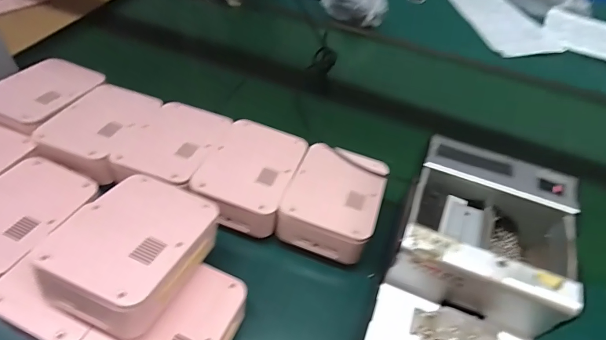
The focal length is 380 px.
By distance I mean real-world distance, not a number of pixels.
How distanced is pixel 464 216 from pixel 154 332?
271mm

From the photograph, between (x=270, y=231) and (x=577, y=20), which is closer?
(x=270, y=231)

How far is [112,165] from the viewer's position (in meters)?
0.42

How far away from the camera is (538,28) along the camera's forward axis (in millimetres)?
797

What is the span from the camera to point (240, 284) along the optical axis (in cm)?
36.3

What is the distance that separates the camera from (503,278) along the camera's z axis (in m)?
0.27

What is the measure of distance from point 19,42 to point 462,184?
0.67 meters

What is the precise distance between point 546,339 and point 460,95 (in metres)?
0.40

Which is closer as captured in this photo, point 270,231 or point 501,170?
point 501,170

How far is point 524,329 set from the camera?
30.7 cm

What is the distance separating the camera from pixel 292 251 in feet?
1.42

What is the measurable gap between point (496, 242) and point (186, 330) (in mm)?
288

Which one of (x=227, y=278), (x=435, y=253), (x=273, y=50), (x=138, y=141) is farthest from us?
(x=273, y=50)

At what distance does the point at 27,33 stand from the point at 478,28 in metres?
0.84

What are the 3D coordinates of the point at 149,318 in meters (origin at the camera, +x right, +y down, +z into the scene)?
(-0.121, 0.118, 0.304)

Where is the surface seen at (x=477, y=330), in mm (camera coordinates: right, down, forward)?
(129, 118, 283)

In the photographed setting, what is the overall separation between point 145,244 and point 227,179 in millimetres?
122

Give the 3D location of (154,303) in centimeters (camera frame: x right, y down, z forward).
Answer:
(-11.5, 10.4, 29.8)

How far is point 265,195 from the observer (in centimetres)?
40.8

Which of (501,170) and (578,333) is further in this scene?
(578,333)

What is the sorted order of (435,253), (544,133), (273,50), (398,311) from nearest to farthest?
(435,253) → (398,311) → (544,133) → (273,50)

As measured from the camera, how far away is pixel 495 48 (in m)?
0.74

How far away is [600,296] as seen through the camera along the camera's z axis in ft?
1.36
